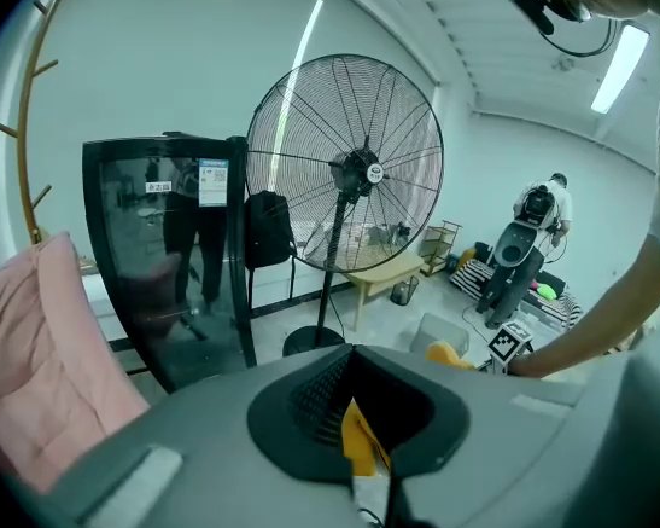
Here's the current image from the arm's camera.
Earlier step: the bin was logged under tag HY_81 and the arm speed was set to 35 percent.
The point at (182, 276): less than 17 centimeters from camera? No
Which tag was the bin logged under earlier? The bin was logged under tag HY_81.
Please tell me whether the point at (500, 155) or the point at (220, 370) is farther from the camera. The point at (500, 155)
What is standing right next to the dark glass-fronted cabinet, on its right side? A black bag and a fan
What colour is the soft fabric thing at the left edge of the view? The soft fabric thing at the left edge is pink.
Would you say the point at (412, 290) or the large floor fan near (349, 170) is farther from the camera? The point at (412, 290)
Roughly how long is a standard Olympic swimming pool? A standard Olympic swimming pool is 50 metres long.
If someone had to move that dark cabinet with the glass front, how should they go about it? Keep it upright, protect the glass
